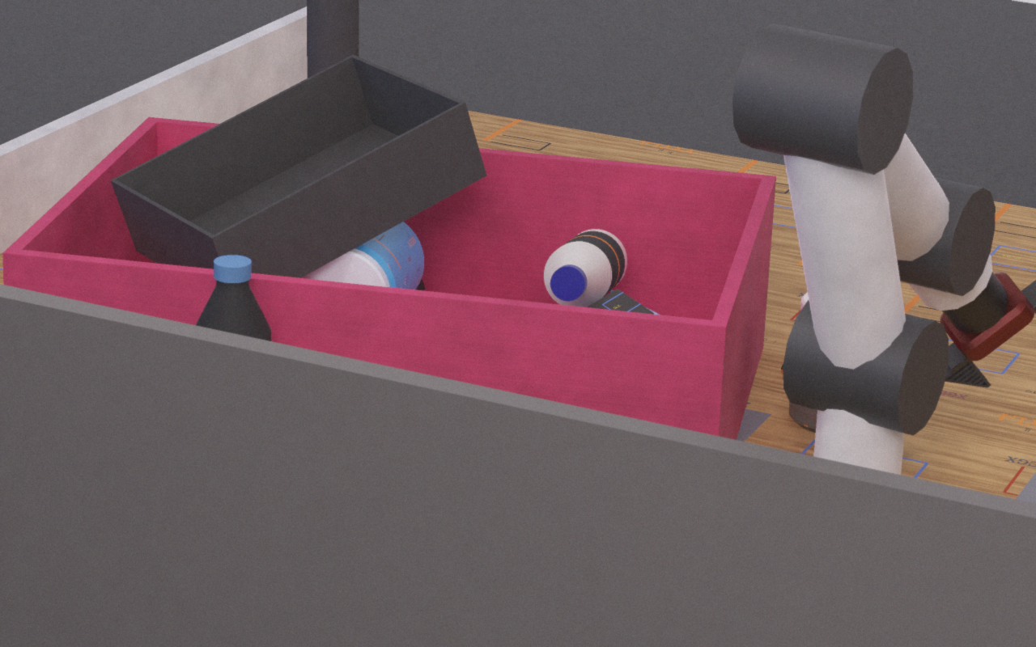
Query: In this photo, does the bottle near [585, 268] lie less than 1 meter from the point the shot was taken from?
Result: No
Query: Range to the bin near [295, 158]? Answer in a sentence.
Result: It's roughly 2.60 meters from the lens.
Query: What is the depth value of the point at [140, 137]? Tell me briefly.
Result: Roughly 2.68 meters.
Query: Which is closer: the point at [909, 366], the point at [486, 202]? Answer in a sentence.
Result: The point at [909, 366] sits closer.
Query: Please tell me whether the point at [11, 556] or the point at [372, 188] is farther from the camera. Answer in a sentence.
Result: The point at [372, 188] sits farther back.
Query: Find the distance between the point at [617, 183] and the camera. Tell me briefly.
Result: Close to 2.66 meters.
